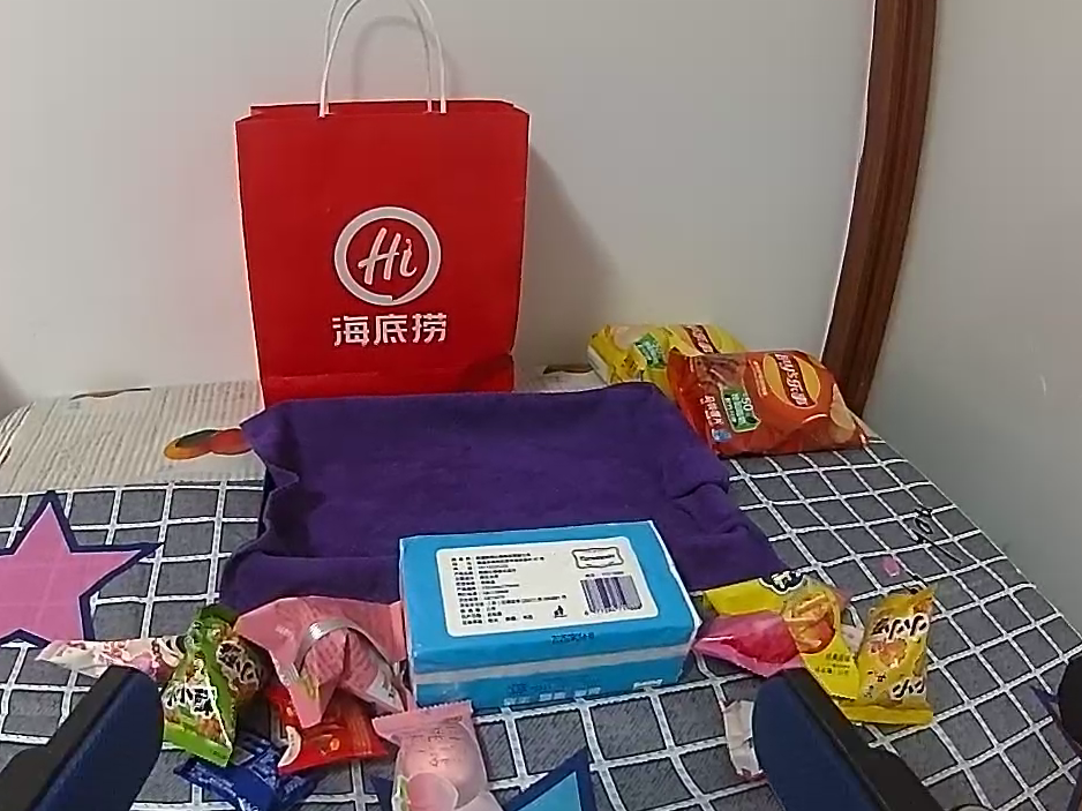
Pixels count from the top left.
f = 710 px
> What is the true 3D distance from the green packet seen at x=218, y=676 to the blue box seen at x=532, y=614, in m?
0.16 meters.
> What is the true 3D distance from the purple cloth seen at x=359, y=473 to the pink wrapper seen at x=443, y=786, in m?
0.28 meters.
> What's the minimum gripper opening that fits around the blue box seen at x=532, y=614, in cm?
10 centimeters.
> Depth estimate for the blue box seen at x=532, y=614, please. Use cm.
36 centimeters.
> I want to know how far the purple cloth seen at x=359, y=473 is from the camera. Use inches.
22 inches.
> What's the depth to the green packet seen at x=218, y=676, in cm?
33 centimeters.
